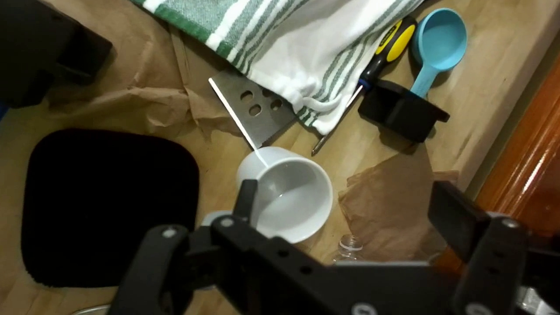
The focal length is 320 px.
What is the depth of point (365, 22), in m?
0.355
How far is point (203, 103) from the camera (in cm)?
32.5
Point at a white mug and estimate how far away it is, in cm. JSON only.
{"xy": [302, 197], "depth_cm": 33.3}
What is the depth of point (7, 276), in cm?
31.8
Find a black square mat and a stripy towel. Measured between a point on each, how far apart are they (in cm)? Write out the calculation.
Black square mat: pixel (110, 205), depth ~ 32.7 cm
Stripy towel: pixel (306, 48), depth ~ 35.4 cm
Difference across the image ~ 26.3 cm
Depth difference = 35.4 - 32.7 = 2.7 cm
Straight-line distance = sqrt(difference across the image**2 + depth difference**2) = sqrt(26.3**2 + 2.7**2) = 26.4 cm
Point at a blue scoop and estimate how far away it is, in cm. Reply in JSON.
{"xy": [446, 40], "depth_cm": 39.8}
